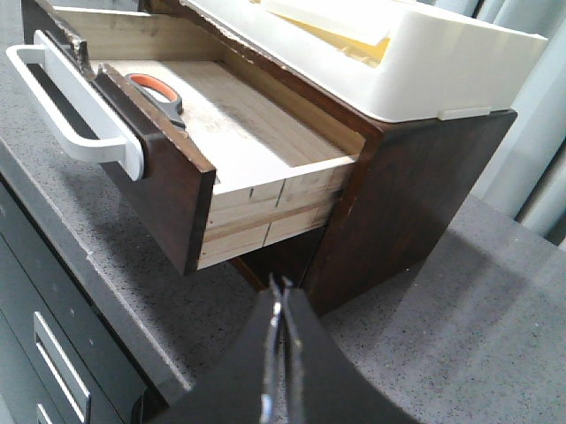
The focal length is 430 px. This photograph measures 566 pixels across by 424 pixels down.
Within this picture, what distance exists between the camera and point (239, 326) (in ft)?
1.217

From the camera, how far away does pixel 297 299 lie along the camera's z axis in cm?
10.6

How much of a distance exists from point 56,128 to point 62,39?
3.76 inches

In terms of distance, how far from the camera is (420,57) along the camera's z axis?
0.267 m

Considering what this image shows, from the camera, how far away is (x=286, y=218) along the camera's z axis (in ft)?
0.912

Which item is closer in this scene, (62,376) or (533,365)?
(533,365)

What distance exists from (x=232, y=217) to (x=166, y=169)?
44 millimetres

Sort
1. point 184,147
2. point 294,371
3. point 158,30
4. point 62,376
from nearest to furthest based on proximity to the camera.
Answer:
point 294,371
point 184,147
point 158,30
point 62,376

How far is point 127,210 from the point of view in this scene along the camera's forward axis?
18.14 inches

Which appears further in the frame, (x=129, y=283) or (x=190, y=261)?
(x=129, y=283)

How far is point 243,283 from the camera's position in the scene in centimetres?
41.4

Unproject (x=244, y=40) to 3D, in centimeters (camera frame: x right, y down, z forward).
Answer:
(-3.5, -13.4, 35.8)

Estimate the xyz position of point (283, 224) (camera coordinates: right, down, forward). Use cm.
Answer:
(-0.2, 1.4, 28.0)

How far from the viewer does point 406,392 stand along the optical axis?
351 millimetres

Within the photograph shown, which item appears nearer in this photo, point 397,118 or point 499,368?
point 397,118

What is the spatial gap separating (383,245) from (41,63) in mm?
321

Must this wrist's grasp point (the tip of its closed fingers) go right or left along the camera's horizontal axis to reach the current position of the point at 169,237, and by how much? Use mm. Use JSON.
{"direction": "left", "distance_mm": 69}

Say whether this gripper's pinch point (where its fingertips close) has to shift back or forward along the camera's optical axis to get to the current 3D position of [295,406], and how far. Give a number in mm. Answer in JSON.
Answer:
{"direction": "back", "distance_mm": 50}

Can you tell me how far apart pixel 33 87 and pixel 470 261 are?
495 mm

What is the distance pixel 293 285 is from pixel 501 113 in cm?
23.7

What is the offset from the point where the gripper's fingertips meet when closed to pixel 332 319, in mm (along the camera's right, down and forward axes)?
(41, 75, 281)

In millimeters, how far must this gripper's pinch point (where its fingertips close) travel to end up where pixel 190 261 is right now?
136

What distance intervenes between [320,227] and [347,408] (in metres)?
0.261

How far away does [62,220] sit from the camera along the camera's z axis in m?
0.423

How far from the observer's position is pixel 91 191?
0.472m

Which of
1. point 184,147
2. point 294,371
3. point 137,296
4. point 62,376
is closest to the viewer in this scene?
point 294,371

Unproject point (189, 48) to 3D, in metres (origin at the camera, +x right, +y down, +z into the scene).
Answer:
(-0.111, -0.178, 0.501)
